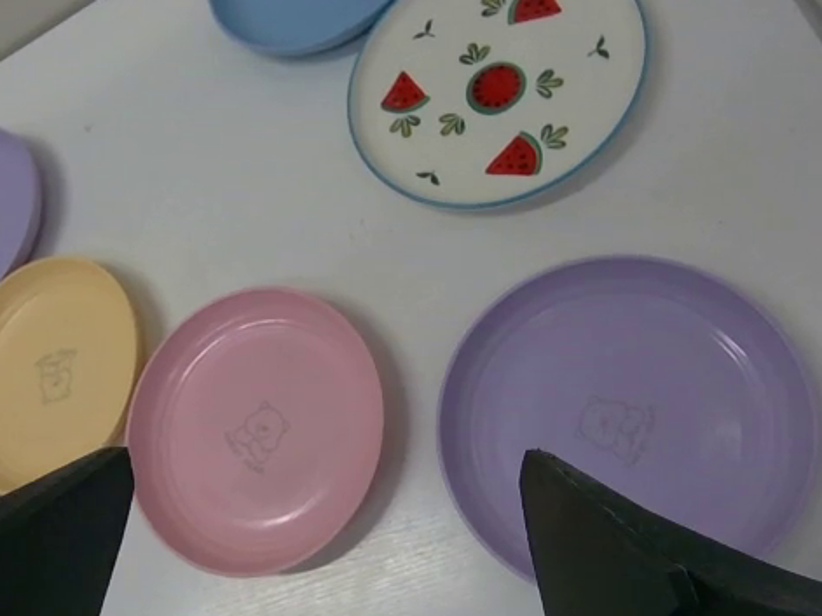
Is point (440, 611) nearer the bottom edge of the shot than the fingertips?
Yes.
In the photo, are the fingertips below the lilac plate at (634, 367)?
Yes.
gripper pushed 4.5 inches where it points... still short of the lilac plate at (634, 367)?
Yes.
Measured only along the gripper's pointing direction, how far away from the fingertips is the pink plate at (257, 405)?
8.6 inches forward.
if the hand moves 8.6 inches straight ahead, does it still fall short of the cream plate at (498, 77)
Yes.
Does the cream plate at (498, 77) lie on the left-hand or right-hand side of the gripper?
Right, I think.
